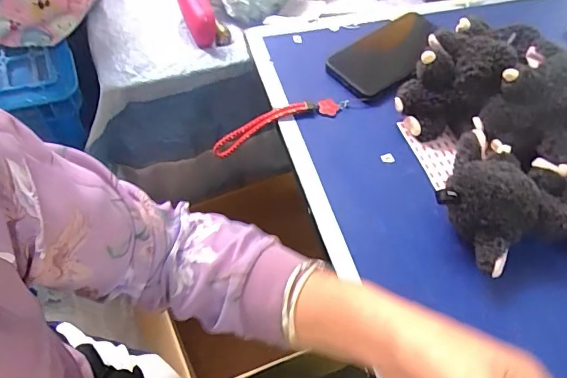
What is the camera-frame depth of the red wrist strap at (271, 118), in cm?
50.7
